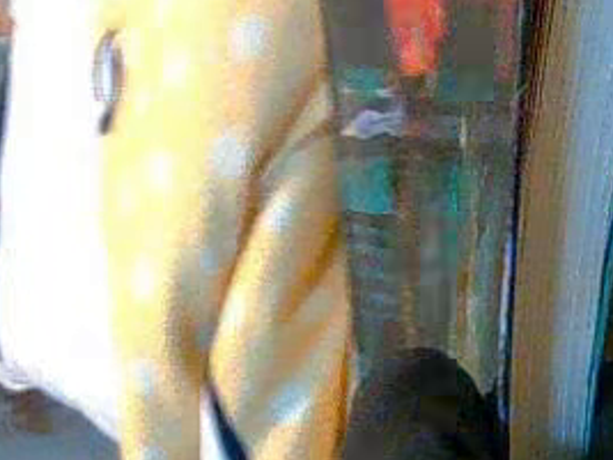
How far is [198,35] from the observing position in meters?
0.219

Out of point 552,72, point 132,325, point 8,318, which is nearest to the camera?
point 552,72

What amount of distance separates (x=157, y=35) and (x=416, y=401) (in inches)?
7.08

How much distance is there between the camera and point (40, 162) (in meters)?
0.901

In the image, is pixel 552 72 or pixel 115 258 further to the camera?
pixel 115 258

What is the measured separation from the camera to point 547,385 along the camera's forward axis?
7.3 cm

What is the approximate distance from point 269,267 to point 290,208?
0.015 meters

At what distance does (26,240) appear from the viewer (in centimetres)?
95.0

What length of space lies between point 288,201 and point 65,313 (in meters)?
0.582

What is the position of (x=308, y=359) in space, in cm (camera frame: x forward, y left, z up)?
(22.2, -0.1, -3.1)

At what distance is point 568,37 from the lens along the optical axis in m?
0.071

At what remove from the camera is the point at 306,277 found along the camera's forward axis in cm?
22.3

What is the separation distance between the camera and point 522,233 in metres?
0.074

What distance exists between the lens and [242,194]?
8.57 inches

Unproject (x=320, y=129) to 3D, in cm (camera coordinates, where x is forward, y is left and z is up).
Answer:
(21.1, -0.4, 2.2)

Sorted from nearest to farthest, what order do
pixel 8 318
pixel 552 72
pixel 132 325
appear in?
pixel 552 72, pixel 132 325, pixel 8 318

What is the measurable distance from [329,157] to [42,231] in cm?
70.2

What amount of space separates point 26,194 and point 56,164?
0.487 feet

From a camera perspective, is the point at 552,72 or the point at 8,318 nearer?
the point at 552,72

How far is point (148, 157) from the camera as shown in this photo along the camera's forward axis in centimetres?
23.5

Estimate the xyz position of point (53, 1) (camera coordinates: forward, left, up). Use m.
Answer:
(0.905, 0.222, 0.202)

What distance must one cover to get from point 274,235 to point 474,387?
14.3cm
